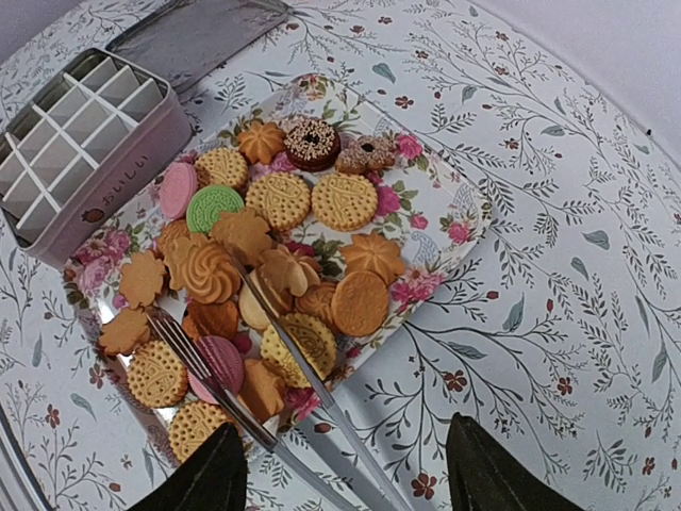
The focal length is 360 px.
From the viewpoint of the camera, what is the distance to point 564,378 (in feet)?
0.74

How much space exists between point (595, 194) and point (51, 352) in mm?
504

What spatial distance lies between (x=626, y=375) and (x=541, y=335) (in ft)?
0.31

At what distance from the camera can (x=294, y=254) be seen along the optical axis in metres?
0.23

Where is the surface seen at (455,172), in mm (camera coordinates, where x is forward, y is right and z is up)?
(265, 88, 61)

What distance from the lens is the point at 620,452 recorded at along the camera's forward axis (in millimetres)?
200

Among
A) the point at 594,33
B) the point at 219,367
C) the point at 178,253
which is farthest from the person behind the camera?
the point at 594,33

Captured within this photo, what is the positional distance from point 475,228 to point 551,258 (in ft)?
0.24

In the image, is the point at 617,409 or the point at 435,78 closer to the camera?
the point at 617,409

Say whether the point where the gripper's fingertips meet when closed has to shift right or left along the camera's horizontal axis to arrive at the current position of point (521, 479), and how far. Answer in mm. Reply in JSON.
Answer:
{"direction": "right", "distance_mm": 36}

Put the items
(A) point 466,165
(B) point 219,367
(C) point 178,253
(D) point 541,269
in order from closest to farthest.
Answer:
(B) point 219,367, (C) point 178,253, (D) point 541,269, (A) point 466,165

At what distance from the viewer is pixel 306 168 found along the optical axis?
27.5 centimetres

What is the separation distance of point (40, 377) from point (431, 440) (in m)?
0.31

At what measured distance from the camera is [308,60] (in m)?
0.34

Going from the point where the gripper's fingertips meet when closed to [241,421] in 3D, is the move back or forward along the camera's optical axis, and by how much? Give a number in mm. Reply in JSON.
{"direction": "forward", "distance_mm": 94}

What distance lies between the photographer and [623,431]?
206 millimetres

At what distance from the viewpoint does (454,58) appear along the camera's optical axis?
341 mm

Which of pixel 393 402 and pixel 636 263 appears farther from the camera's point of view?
pixel 636 263

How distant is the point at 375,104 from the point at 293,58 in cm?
10.8

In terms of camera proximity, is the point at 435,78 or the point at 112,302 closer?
the point at 112,302

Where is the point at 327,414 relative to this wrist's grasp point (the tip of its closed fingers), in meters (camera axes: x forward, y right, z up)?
(0.127, -0.011, -0.053)

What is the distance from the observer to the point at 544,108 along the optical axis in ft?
1.04

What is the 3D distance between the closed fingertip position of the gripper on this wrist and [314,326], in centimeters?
12.5

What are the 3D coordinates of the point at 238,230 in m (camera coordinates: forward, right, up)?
(0.239, -0.070, 0.015)

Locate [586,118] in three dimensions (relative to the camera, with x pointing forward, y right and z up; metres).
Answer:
(0.317, 0.269, 0.147)

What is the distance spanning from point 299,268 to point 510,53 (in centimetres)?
35.3

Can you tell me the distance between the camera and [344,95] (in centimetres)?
30.0
